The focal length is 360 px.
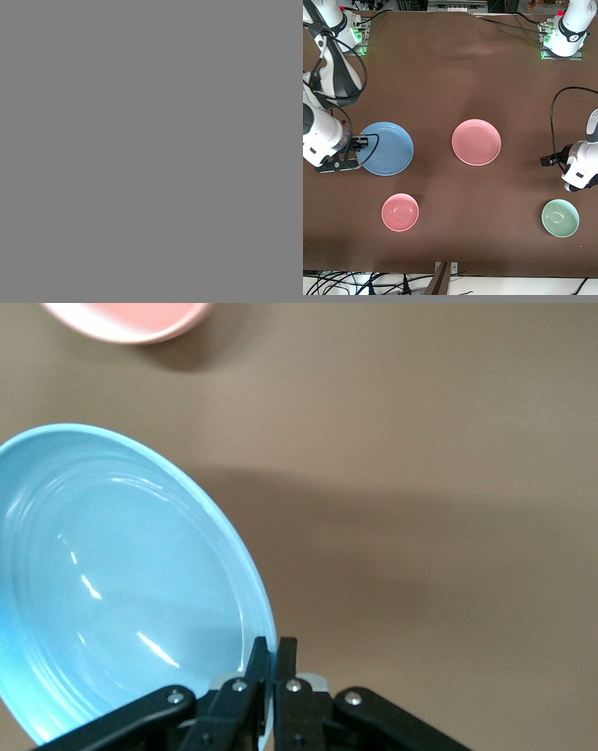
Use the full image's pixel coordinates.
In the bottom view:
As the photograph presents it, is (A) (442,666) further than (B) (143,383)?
Yes

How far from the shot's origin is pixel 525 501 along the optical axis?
12.39 inches

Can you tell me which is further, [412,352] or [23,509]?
[412,352]

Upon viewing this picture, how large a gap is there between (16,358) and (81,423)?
0.067 m

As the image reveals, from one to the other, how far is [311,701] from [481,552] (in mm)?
270

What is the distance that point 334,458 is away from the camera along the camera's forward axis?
0.307 meters

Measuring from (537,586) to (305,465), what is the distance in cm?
24.3

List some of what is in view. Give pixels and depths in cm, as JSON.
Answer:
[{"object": "blue plate", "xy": [122, 583], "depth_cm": 18.5}]

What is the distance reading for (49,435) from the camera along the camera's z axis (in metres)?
0.148

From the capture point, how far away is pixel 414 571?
0.331 m

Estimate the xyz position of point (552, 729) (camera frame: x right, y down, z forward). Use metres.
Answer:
(0.263, 0.211, 0.375)

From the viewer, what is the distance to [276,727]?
9.2 cm

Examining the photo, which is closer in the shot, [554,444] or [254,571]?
[254,571]

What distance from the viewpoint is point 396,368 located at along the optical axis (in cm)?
28.9

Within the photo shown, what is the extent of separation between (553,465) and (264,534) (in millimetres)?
256

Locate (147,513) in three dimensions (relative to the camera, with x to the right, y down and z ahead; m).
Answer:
(-0.073, -0.007, 0.170)

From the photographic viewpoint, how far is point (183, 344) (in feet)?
0.937

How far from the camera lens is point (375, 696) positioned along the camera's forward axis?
112 millimetres
